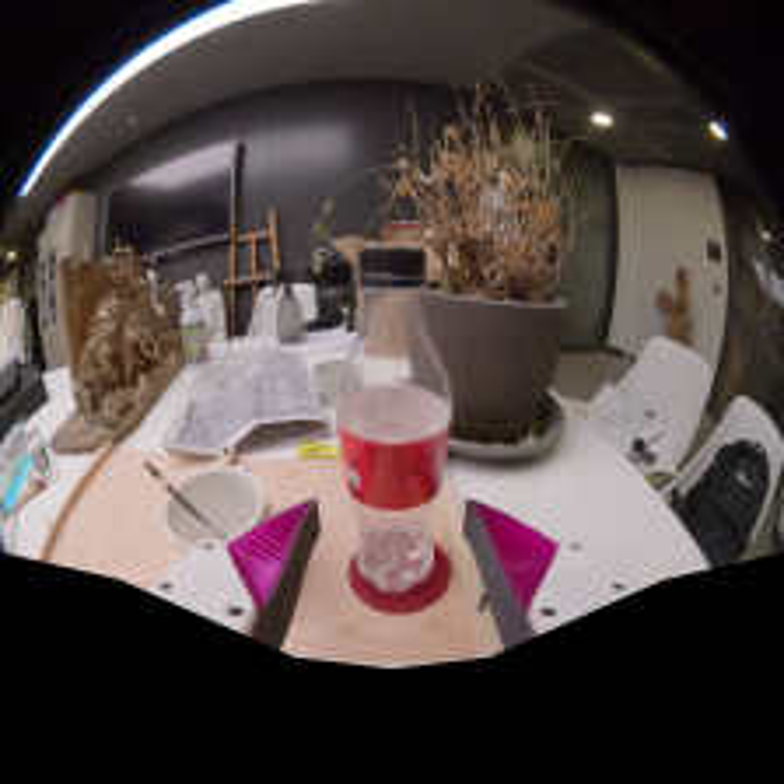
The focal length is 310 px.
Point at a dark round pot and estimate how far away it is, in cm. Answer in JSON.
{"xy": [498, 362], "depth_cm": 33.1}
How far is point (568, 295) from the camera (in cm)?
283.7
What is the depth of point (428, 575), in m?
0.228
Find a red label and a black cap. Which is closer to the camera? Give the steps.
Red label: pixel (390, 477), depth ≈ 14.3 cm
Black cap: pixel (379, 264), depth ≈ 12.1 cm
Comparison: 12.1 < 14.3
Closer: black cap
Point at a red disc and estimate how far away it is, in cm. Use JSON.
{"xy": [418, 596], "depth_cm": 20.9}
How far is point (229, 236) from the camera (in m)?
1.824
